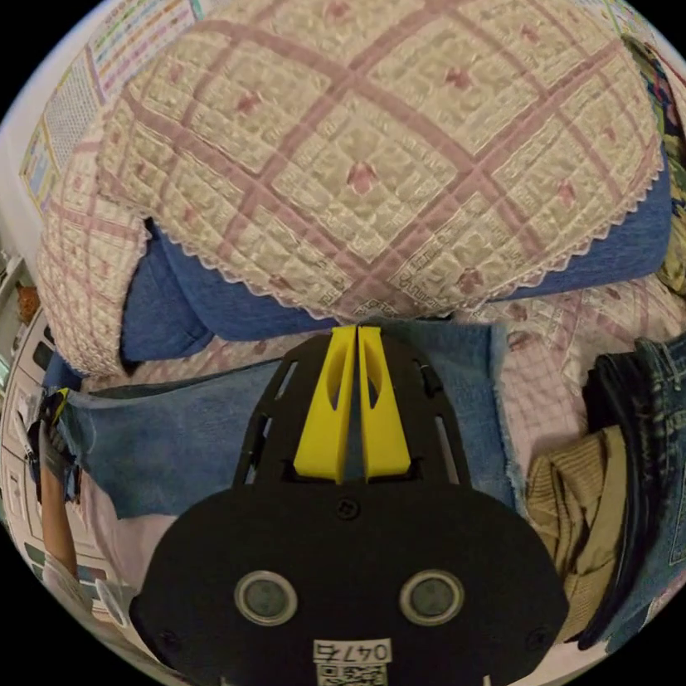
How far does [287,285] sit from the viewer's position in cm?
35.8

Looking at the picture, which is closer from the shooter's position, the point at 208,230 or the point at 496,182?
the point at 496,182

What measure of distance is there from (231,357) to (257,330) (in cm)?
14.4

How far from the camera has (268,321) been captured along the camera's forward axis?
1.495 feet

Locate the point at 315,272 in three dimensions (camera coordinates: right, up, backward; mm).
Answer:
(-42, 103, -335)

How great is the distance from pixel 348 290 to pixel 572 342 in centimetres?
43.9

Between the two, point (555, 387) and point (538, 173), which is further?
point (555, 387)

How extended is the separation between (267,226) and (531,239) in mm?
382

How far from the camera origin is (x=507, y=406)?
0.31 meters

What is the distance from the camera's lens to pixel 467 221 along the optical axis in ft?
0.82

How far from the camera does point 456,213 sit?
249 millimetres

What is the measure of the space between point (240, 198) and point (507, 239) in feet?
1.27

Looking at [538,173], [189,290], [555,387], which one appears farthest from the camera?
[189,290]

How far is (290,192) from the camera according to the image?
10.87 inches

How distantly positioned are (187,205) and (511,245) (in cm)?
52.7

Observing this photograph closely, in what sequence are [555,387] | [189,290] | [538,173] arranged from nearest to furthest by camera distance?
[538,173] → [555,387] → [189,290]

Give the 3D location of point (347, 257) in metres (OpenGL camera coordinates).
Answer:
(0.006, 0.119, -0.312)

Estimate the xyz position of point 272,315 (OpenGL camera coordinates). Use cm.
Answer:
(-13.5, 5.1, -43.3)

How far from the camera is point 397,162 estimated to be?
0.761 ft

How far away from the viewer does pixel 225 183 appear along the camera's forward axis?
284mm

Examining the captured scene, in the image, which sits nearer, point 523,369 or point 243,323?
point 523,369

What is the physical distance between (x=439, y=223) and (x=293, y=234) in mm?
201

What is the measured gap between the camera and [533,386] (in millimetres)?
298
